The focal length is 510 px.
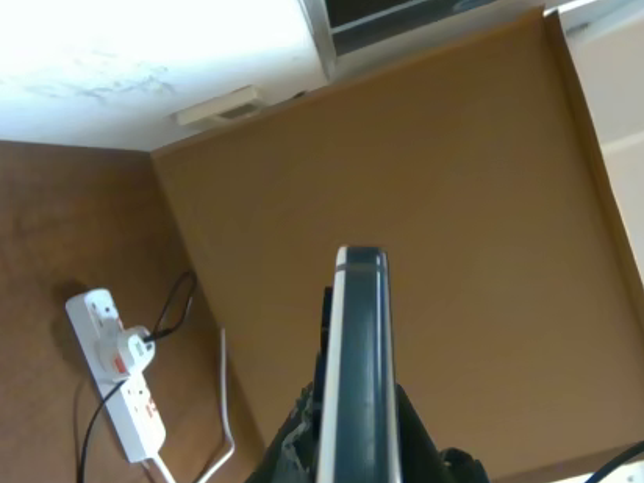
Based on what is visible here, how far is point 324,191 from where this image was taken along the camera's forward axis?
3.109 ft

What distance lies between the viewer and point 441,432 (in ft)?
3.179

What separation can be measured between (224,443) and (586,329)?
0.678 m

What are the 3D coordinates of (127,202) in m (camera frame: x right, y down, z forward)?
(-0.306, -0.062, 0.829)

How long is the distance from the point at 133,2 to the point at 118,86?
18.6 cm

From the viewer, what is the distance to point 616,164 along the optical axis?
7.543 feet

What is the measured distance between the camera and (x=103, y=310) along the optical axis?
61.7 cm

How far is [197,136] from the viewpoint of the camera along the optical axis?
0.968m

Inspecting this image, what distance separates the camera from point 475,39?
2.898ft

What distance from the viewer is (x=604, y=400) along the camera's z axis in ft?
2.991

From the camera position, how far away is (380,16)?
2.759 ft

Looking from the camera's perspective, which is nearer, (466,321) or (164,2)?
(164,2)

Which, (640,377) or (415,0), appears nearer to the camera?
(415,0)

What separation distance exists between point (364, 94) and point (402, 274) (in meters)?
0.338

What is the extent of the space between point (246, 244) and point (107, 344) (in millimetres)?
418

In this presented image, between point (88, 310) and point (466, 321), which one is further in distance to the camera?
point (466, 321)

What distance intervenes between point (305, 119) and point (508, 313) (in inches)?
20.55

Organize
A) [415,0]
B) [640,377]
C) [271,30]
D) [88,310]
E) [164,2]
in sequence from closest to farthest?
[164,2] < [271,30] < [88,310] < [415,0] < [640,377]

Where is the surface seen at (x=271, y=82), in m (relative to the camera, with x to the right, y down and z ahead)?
(-0.073, -0.233, 0.743)

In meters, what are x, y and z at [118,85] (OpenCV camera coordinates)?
(-0.210, -0.162, 0.538)

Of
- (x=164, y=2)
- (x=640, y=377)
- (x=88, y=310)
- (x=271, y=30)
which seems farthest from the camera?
(x=640, y=377)

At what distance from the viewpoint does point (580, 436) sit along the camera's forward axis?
3.032ft

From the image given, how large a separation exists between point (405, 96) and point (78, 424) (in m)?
0.706
